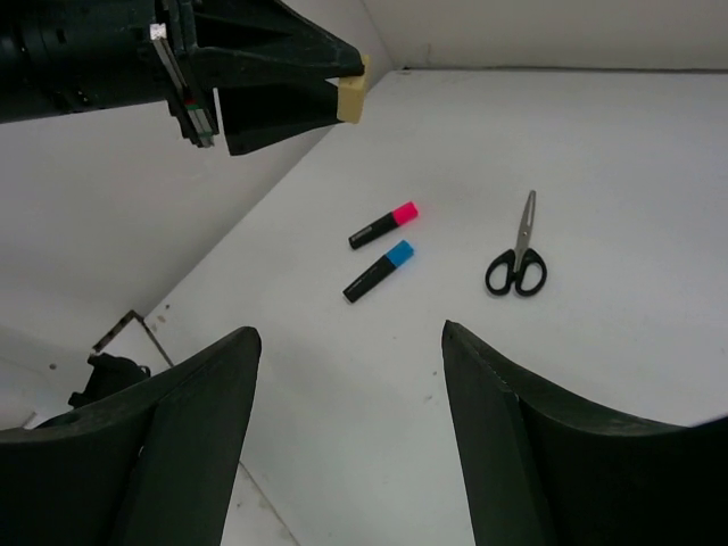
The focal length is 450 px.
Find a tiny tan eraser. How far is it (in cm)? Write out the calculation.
Location: (353, 88)
Edge pixels: (338, 86), (366, 90)
Apparent size = sqrt((366 - 338)^2 + (90 - 86)^2) = 28 px
Real size: about 1.4 cm
Distance from the camera = focal length * real size / apparent size = 450 * 1.4 / 28 = 22.5 cm
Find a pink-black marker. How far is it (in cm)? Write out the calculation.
Location: (395, 218)
Edge pixels: (349, 243), (415, 208)
Apparent size = sqrt((415 - 349)^2 + (243 - 208)^2) = 75 px
Real size: about 10.3 cm
Distance from the camera = focal length * real size / apparent size = 450 * 10.3 / 75 = 61.8 cm
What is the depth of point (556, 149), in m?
0.57
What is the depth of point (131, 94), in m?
0.23
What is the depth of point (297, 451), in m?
0.48
